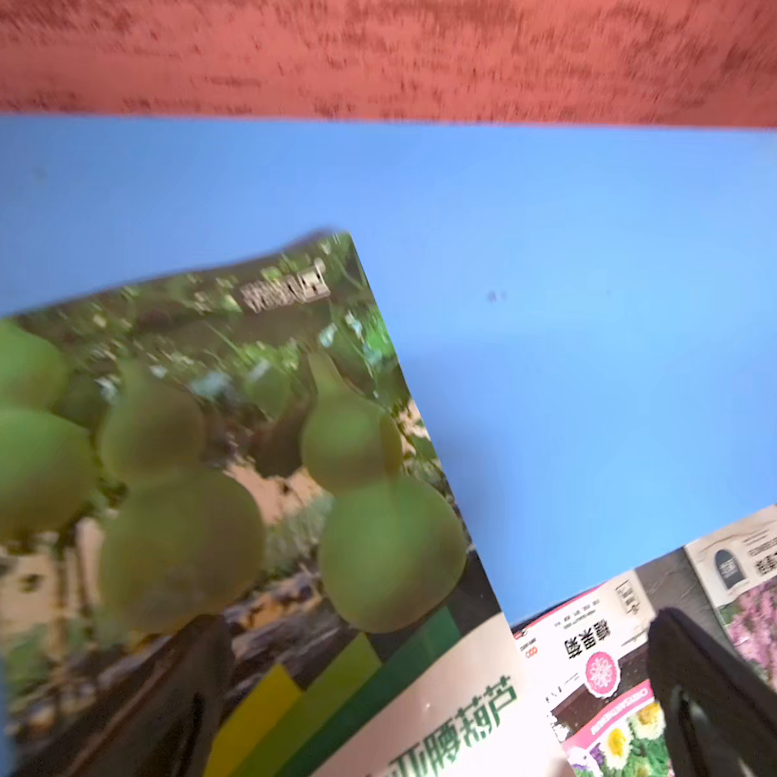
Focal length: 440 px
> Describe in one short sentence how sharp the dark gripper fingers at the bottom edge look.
The dark gripper fingers look blurry and out of focus.
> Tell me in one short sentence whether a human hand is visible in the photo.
No, there is no human hand visible in the photo.
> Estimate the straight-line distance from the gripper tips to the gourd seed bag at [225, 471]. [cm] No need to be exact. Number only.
7
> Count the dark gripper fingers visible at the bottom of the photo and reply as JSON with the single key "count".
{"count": 2}
